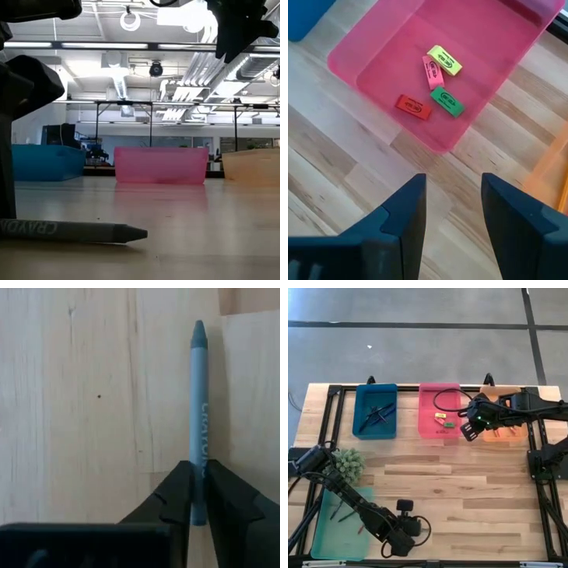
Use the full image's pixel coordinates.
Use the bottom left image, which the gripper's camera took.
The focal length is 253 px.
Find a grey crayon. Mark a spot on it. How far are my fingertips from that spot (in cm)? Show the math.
Where the fingertips would meet: at (201, 474), depth ≈ 11.0 cm
Grey crayon: at (198, 404), depth ≈ 9.4 cm
Ahead = object depth - fingertip depth = 9.4 - 11.0 = -1.6 cm
Right of the fingertips ≈ -0.3 cm
Down from the fingertips ≈ -2.8 cm
Distance = √(ahead² + right² + down²) = √((-1.6)² + (-0.3)² + (-2.8)²) = 3.2 cm
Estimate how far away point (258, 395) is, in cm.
9.6
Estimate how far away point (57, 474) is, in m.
0.10
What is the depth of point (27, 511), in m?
0.10
